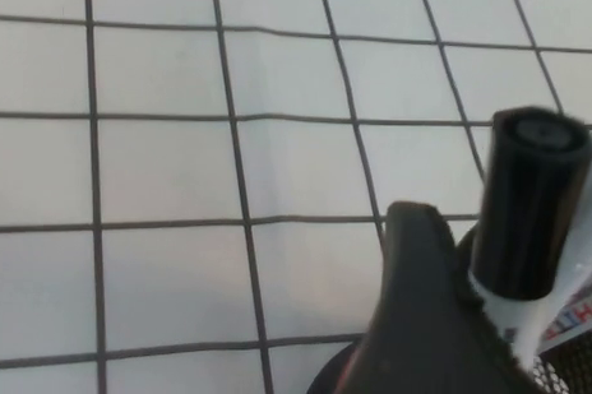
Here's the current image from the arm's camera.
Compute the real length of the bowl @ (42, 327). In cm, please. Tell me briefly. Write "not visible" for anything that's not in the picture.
not visible
